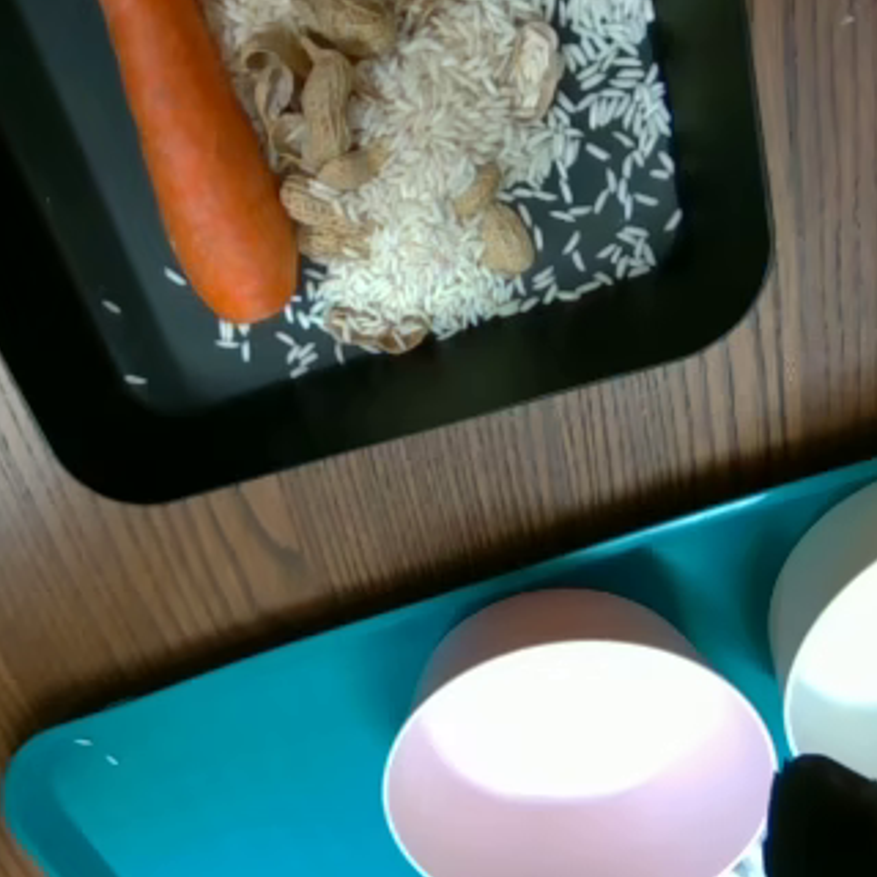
If the image centre were the origin and the x-axis pointed left, would the carrot's x value be negative or positive?
positive
As a diptych made by cutting this image in two, which panel shows the part of the black tray seen at (31, 187), right or left?
left
